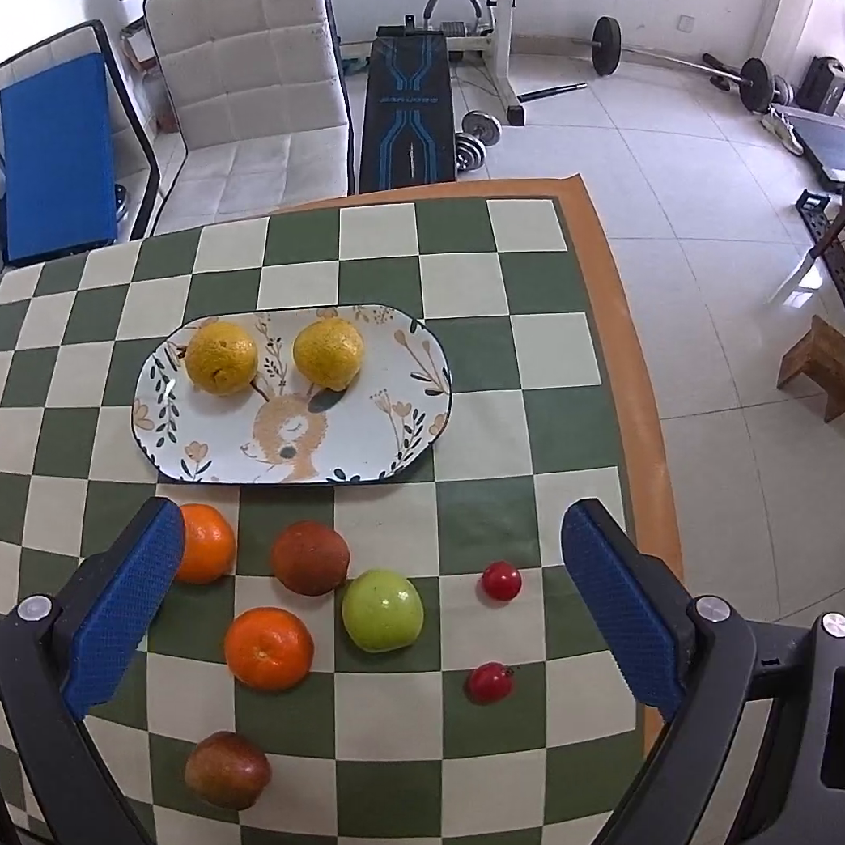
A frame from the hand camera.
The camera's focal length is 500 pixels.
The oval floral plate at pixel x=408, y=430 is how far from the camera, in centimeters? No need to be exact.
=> 40
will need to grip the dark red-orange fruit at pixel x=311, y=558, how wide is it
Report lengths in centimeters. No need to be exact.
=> 6
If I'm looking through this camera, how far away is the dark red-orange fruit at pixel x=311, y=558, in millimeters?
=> 324
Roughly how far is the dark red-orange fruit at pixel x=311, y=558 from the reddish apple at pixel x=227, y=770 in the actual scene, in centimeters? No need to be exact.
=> 17
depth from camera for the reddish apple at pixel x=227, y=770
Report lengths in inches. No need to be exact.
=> 10
